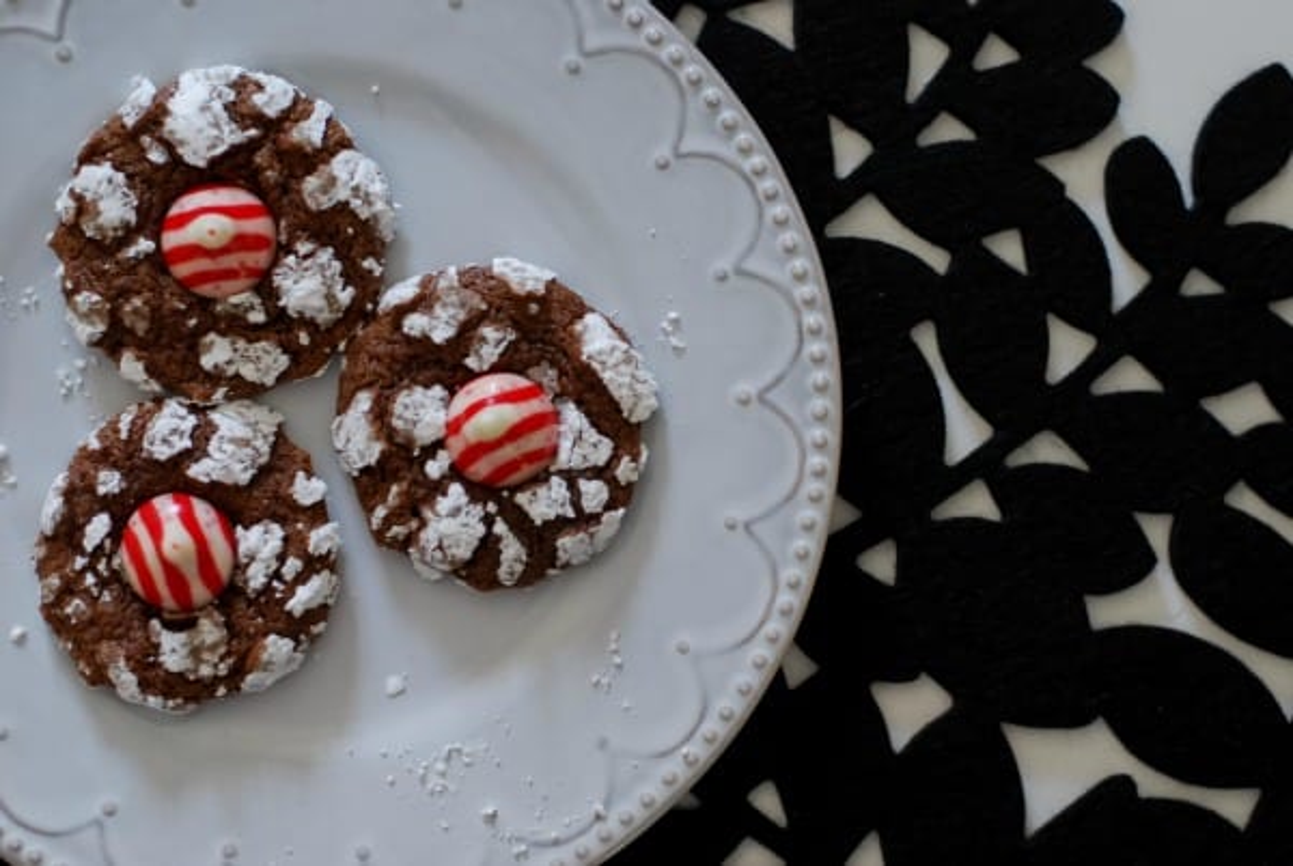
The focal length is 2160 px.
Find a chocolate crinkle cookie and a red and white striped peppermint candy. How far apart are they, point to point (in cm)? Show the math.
Chocolate crinkle cookie: at (223, 235), depth ≈ 39.6 cm
Red and white striped peppermint candy: at (177, 552), depth ≈ 39.8 cm
Gap in the image plane ≈ 5.9 cm
Depth gap = 39.8 − 39.6 = 0.2 cm
Straight-line distance = √(gap in the image plane² + depth gap²) = √(5.9² + 0.2²) = 5.9 cm
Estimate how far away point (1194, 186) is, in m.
0.42
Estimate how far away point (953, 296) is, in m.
0.42
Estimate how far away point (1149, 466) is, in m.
0.42
